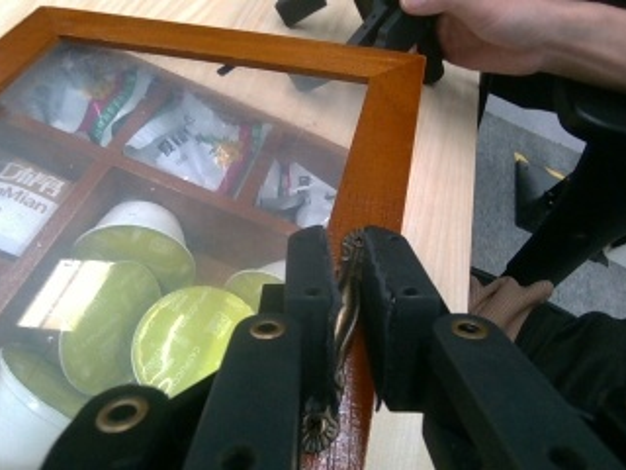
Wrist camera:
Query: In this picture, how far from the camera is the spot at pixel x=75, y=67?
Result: about 220 millimeters
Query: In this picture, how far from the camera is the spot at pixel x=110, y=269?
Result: about 161 millimeters
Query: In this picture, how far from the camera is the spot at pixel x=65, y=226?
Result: about 169 millimeters
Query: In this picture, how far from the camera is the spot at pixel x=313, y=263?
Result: about 92 millimeters
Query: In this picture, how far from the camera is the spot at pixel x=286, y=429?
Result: about 52 millimeters
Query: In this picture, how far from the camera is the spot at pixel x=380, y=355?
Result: about 83 millimeters
